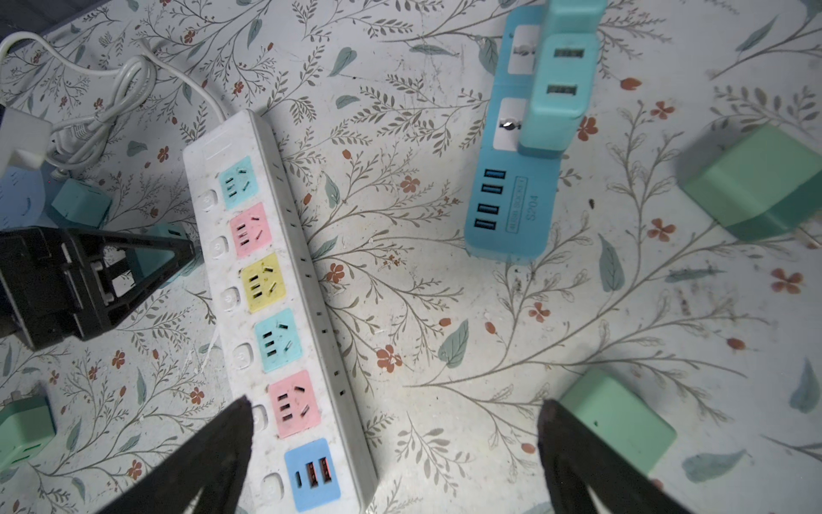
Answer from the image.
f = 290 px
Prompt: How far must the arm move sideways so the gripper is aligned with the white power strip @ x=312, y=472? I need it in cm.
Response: 5.3 cm left.

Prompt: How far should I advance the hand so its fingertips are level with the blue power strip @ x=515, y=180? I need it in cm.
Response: 11.5 cm.

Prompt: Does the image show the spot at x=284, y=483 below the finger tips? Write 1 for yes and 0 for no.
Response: 1.

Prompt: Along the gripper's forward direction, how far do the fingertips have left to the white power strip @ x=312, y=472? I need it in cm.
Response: 4.7 cm.

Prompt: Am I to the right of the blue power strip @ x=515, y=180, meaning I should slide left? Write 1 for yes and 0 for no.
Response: 0

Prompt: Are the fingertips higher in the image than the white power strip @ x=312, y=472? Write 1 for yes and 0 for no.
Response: 1.

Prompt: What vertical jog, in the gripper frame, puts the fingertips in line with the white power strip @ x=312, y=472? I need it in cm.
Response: 12.0 cm down.

